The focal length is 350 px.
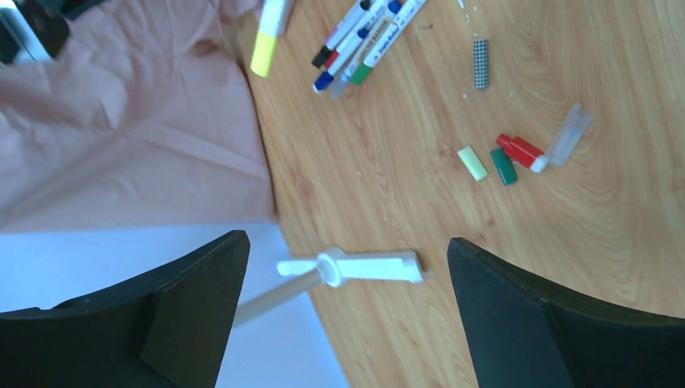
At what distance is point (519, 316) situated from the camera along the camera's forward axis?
3.39 inches

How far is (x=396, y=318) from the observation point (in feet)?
1.611

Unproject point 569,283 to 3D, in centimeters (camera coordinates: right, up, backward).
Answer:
(18.1, -7.0, -28.4)

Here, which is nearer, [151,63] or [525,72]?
[525,72]

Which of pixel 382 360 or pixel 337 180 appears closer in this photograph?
pixel 337 180

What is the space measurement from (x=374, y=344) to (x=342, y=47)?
448 mm

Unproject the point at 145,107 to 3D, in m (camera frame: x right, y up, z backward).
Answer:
(-0.287, 0.127, -0.490)

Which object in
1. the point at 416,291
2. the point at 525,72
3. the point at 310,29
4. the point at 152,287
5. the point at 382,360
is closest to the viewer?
the point at 152,287

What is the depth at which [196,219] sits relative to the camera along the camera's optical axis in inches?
22.43

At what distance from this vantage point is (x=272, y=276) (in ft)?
2.232

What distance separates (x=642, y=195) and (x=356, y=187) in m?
0.288

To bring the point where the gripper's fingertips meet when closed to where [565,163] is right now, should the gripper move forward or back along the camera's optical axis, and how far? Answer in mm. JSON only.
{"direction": "forward", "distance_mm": 103}

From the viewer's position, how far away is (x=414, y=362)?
0.497m

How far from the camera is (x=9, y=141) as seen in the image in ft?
1.365

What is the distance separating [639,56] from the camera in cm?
20.2

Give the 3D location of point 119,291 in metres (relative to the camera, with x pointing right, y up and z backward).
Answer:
(-0.055, -0.023, -0.083)

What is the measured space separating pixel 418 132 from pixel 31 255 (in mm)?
563

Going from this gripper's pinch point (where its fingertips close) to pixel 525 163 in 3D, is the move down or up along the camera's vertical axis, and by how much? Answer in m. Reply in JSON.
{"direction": "up", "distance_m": 0.044}

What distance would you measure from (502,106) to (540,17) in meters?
0.064

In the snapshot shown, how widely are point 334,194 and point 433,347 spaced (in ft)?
0.797

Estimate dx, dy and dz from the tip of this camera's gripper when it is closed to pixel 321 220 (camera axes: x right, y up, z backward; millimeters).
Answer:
(-42, -17, -396)

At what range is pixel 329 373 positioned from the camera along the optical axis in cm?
72.3

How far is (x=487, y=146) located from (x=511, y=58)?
0.235 ft

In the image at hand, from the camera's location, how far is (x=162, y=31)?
44.9cm

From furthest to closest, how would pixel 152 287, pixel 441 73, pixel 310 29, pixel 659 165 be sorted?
pixel 310 29 > pixel 441 73 > pixel 659 165 > pixel 152 287

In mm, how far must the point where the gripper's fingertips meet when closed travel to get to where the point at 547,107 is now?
193

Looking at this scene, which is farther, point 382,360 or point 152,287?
point 382,360
